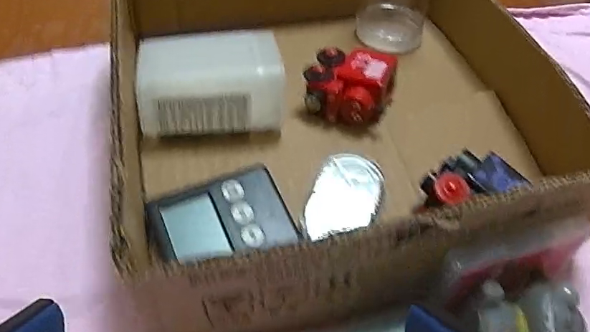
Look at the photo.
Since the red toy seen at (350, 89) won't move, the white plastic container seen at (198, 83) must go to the right in the image to meet it.
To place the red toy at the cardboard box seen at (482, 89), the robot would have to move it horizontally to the right in the image.
